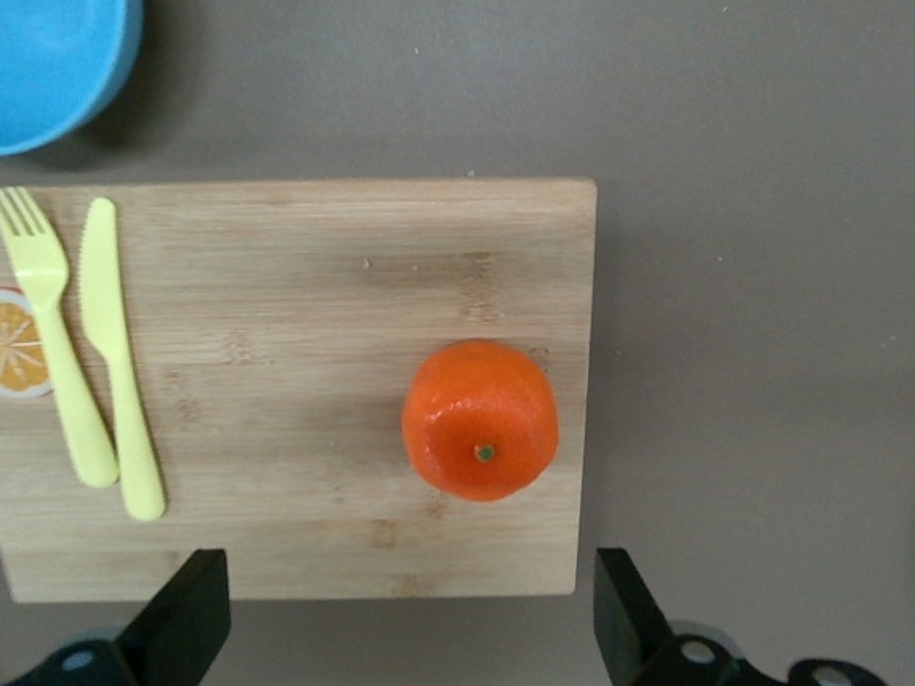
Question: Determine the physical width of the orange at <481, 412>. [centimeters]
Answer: 6.9 centimeters

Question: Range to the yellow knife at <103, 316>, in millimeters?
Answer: 304 millimeters, roughly.

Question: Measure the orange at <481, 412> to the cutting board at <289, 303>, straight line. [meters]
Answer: About 0.113 meters apart.

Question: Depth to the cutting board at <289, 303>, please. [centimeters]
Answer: Estimated at 30.8 centimeters.

